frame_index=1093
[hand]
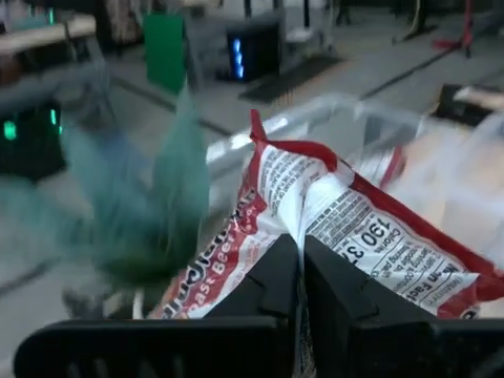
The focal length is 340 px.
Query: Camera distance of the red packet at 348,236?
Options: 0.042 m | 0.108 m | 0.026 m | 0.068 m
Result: 0.108 m
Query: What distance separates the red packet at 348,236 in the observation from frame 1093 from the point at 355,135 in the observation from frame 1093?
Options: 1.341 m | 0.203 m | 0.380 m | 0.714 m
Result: 0.380 m
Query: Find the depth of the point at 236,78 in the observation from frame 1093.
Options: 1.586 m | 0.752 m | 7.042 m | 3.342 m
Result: 3.342 m
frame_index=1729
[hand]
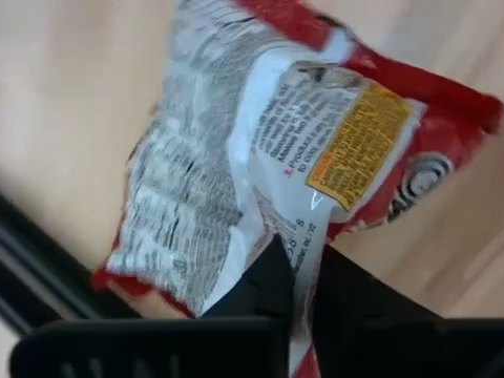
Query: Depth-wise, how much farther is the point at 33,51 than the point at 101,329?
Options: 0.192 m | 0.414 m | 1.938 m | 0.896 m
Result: 0.192 m
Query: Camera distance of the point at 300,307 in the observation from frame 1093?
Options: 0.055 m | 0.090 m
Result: 0.090 m
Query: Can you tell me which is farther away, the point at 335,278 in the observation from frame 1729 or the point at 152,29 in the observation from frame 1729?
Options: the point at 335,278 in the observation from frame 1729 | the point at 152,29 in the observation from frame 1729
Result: the point at 152,29 in the observation from frame 1729
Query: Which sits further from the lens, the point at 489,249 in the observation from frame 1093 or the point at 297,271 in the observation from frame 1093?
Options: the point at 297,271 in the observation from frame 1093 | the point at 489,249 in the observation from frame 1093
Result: the point at 489,249 in the observation from frame 1093
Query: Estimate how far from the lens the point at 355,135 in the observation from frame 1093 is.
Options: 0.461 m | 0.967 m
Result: 0.461 m
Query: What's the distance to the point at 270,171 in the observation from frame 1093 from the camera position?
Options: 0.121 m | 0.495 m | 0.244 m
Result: 0.121 m
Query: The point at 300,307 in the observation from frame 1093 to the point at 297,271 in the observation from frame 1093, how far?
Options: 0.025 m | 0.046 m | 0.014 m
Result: 0.014 m
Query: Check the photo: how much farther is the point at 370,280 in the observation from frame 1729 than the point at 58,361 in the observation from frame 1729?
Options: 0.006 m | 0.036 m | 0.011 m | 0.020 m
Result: 0.036 m
